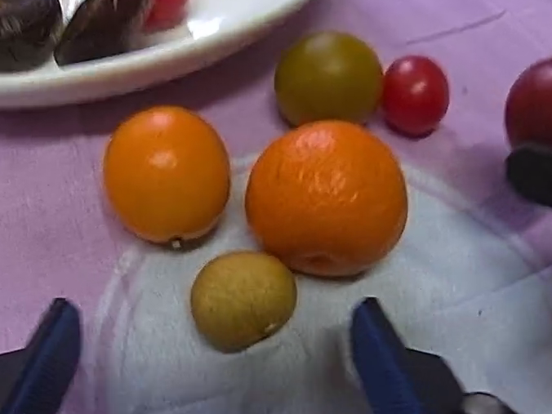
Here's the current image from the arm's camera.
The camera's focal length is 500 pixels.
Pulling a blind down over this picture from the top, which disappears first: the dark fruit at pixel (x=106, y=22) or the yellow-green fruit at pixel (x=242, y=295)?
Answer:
the dark fruit
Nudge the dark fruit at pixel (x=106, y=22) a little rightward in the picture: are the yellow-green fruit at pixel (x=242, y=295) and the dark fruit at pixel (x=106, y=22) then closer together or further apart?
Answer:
closer together
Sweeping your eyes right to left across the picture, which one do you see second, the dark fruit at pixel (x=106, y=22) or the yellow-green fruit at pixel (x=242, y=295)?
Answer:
the dark fruit
